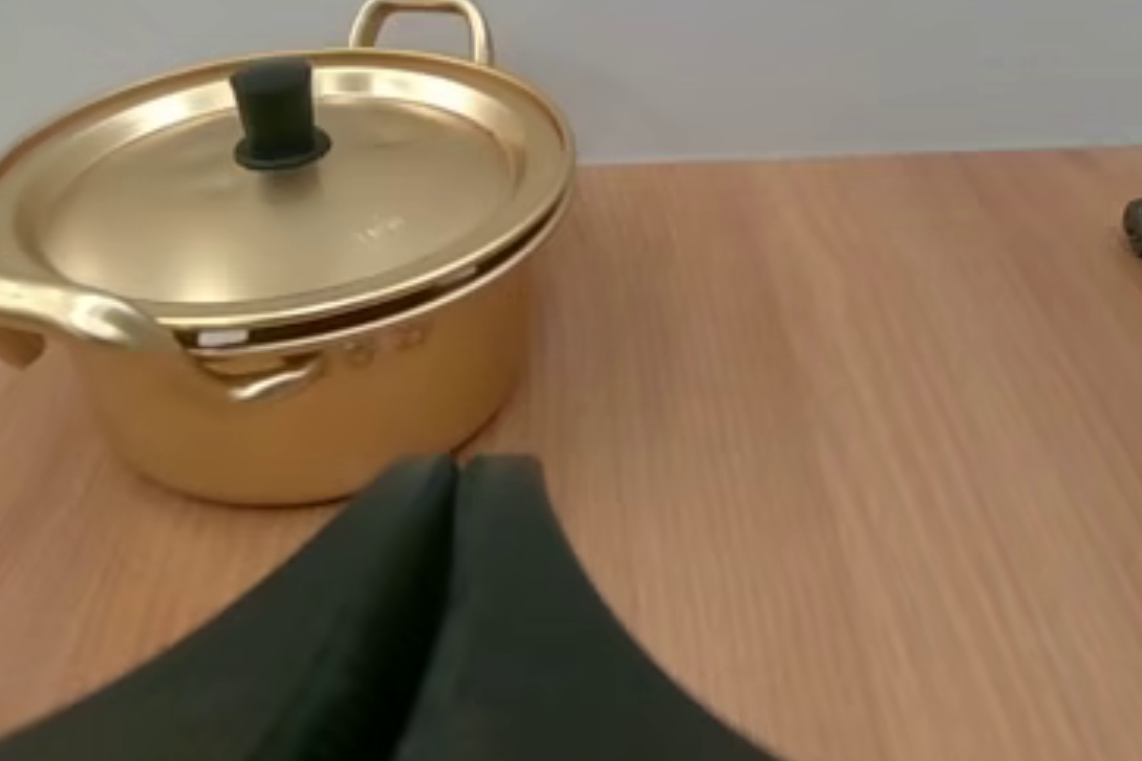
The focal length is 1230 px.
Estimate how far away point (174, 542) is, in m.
0.321
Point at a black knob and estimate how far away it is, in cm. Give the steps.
Pixel: (272, 89)
Endpoints: (277, 61), (282, 168)
Apparent span = sqrt((282 - 277)**2 + (168 - 61)**2) = 107 px
Actual span ~ 2.9 cm
Depth = focal length * actual span / apparent span = 1230 * 2.9 / 107 = 33.3 cm
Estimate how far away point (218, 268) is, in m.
0.298
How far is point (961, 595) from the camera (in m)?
0.294
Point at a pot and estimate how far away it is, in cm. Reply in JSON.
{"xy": [272, 249], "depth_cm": 30.6}
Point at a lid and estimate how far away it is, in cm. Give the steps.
Pixel: (328, 183)
Endpoints: (36, 279), (538, 95)
Apparent span = sqrt((538 - 36)**2 + (279 - 95)**2) = 535 px
Actual span ~ 15.2 cm
Depth = focal length * actual span / apparent span = 1230 * 15.2 / 535 = 34.9 cm
